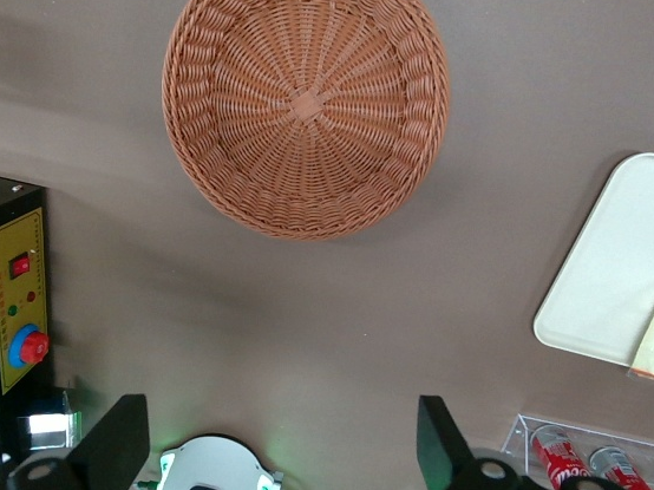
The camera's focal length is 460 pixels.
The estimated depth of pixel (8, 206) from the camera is 20.2 inches.
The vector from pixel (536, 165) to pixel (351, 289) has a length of 10.6 inches.
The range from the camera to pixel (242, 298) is 24.5 inches.
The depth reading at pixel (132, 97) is 20.9 inches.
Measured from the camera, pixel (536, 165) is 21.0 inches away.
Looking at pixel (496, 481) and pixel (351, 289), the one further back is pixel (351, 289).
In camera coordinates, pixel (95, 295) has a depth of 25.0 inches.
